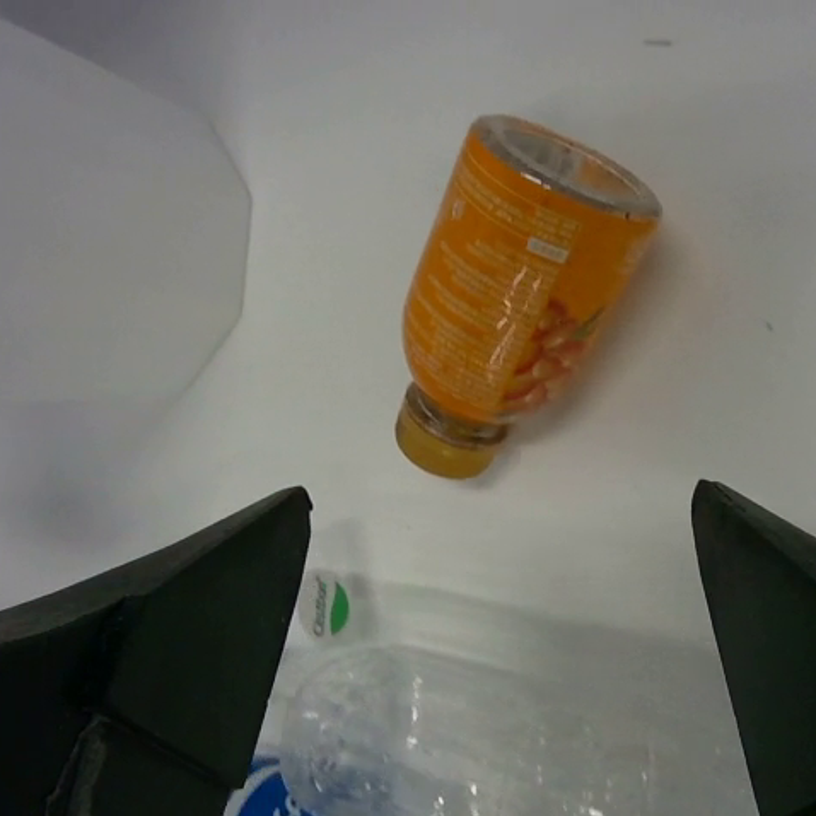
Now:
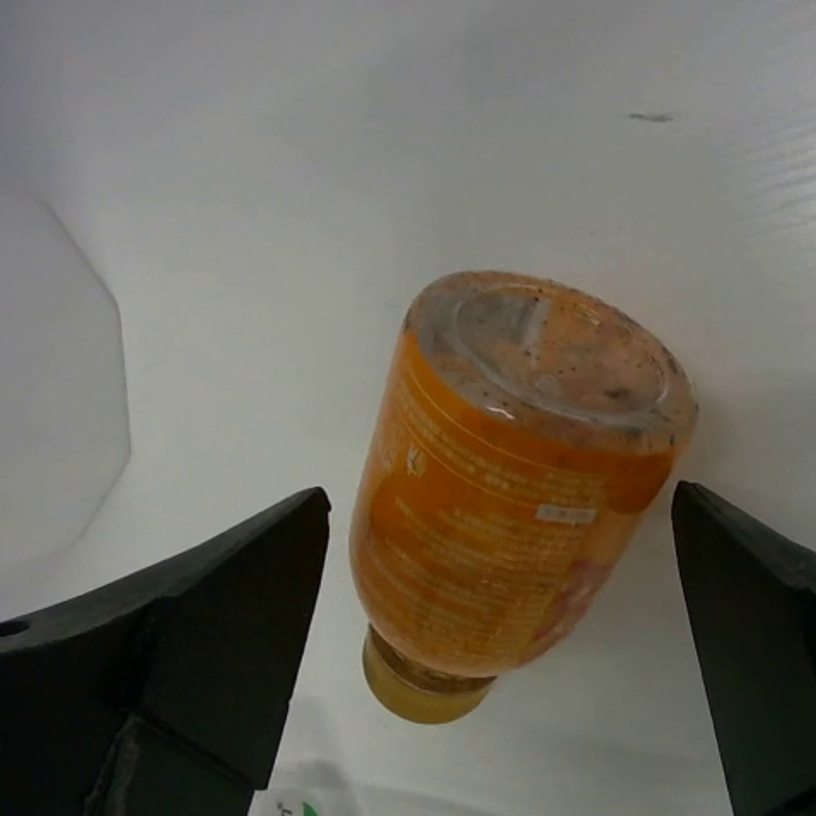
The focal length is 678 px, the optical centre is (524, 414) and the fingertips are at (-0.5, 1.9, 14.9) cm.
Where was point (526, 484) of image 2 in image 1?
[522, 219]
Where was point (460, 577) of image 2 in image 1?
[471, 298]
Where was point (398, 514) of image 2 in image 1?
[440, 253]
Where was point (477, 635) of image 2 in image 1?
[476, 354]
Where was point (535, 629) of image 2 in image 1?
[518, 360]
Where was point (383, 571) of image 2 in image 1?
[421, 300]
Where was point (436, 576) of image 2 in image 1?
[456, 297]
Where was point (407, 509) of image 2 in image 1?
[446, 247]
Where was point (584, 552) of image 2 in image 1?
[560, 294]
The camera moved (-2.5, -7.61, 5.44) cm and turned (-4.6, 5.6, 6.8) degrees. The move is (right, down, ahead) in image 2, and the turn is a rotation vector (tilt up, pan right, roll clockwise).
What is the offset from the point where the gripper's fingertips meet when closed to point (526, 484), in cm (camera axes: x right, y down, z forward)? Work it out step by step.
Match in image 1: (522, 219)
Lens distortion: small
With the camera's turn undone = (522, 219) rotated by (4.6, -5.6, -6.8) degrees = (427, 163)
Shift in y = 163 - 484 = -321 px
Pixels from centre = 163 - 414 = -251 px
Depth = (focal length × move down - pixels from centre × move ahead) / shift = (678 × (-7.61) - (-251) × 5.44) / (-321) = (-5159.58 - (-1365.44)) / (-321) = -3794.14 / (-321) = 11.8 cm
Right of the camera = (x - centre x) × depth / focal length = (526 - 524) × 11.8 / 678 = 0.0 cm
Down from the camera = (y - centre y) × depth / focal length = (484 - 414) × 11.8 / 678 = 1.2 cm
Offset = (right, down, depth) - fingertips = (0.0, 1.2, 11.8) - (-0.5, 1.9, 14.9) = (0.5, -0.7, -3.1) cm
Between the fingers? no
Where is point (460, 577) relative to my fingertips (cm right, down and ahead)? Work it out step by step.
Match in image 1: (471, 298)
Lens distortion: small
With the camera's turn undone = (471, 298) rotated by (4.6, -5.6, -6.8) degrees = (385, 251)
Shift in y = 251 - 577 = -326 px
Pixels from centre = 251 - 414 = -163 px
Depth = (focal length × move down - pixels from centre × move ahead) / shift = (678 × (-7.61) - (-163) × 5.44) / (-326) = (-5159.58 - (-886.72)) / (-326) = -4272.86 / (-326) = 13.1 cm
Right of the camera = (x - centre x) × depth / focal length = (460 - 524) × 13.1 / 678 = -1.2 cm
Down from the camera = (y - centre y) × depth / focal length = (577 - 414) × 13.1 / 678 = 3.1 cm
Offset = (right, down, depth) - fingertips = (-1.2, 3.1, 13.1) - (-0.5, 1.9, 14.9) = (-0.7, 1.2, -1.8) cm
Between the fingers? yes
